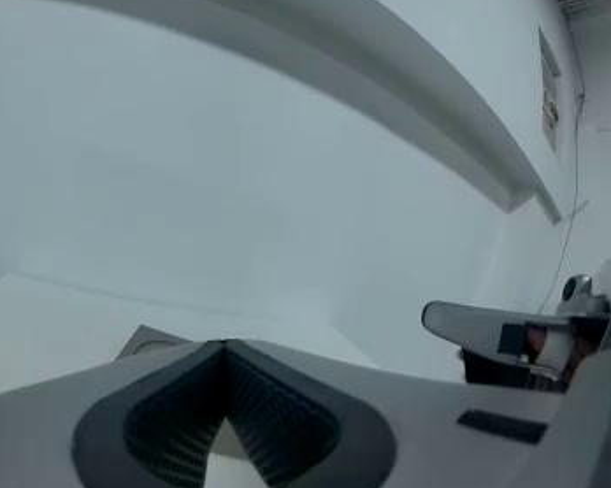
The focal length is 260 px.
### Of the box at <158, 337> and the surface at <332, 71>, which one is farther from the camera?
surface at <332, 71>

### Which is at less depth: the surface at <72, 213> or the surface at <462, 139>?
surface at <72, 213>

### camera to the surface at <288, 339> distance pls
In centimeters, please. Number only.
60.1

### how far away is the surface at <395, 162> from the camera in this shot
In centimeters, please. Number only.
77.0

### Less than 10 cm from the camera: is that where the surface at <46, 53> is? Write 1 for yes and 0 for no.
0

